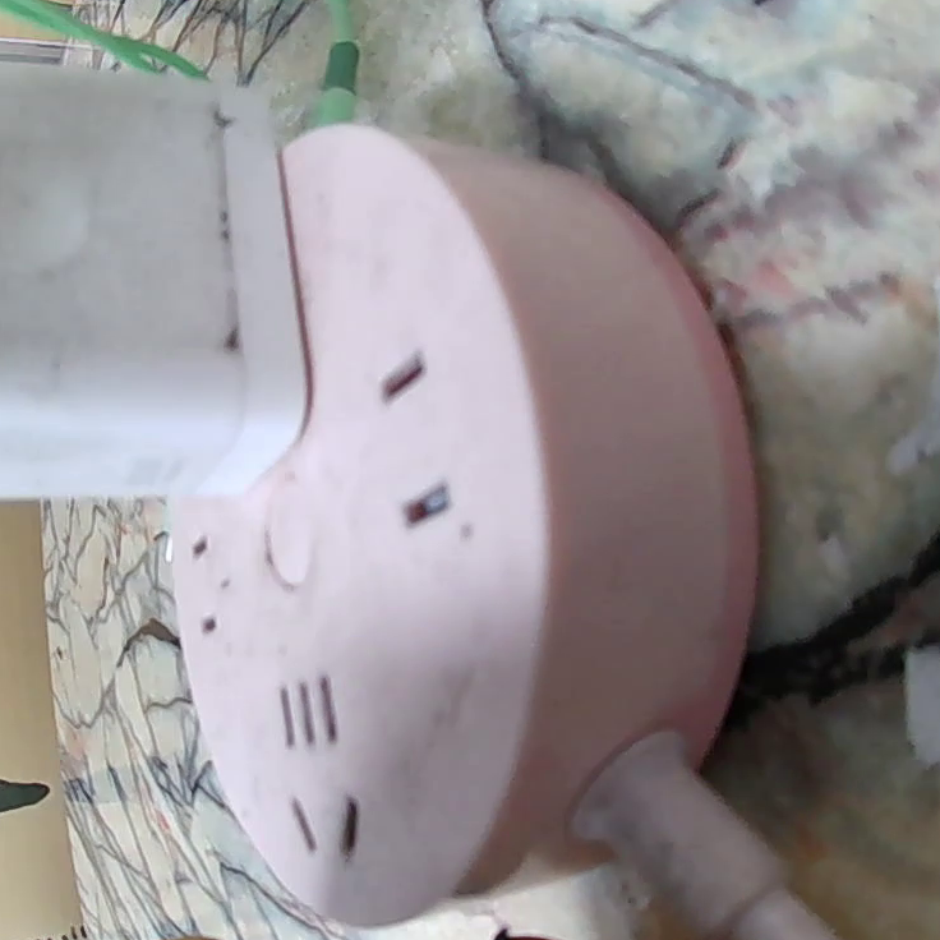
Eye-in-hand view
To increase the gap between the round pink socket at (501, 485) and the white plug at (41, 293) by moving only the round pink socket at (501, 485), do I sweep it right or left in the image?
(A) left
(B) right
B
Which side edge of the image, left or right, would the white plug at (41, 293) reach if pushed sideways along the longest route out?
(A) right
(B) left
A
